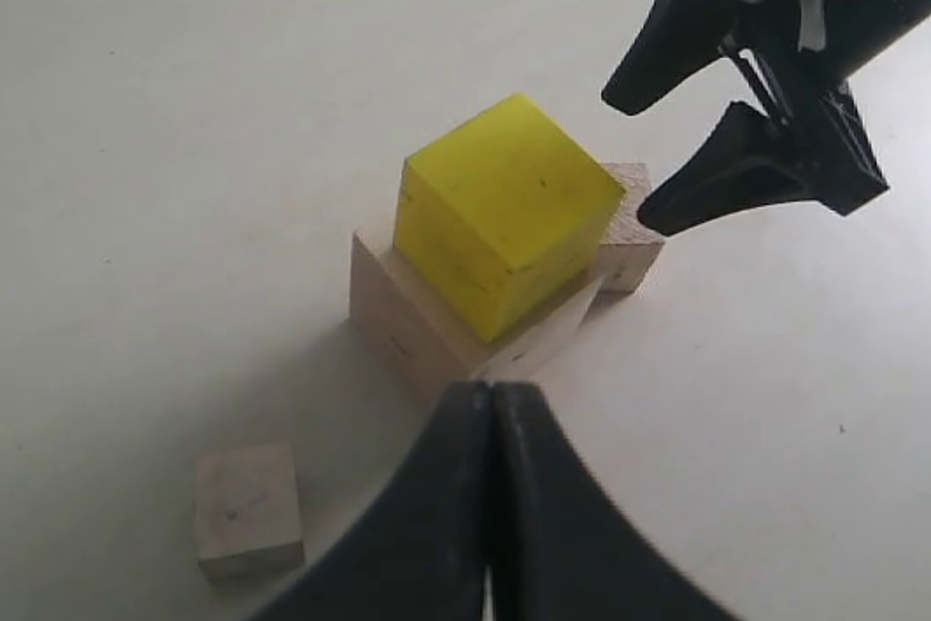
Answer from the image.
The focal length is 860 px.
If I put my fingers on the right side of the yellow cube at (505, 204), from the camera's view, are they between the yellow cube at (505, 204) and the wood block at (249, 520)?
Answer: No
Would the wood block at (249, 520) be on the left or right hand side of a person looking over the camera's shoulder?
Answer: Left
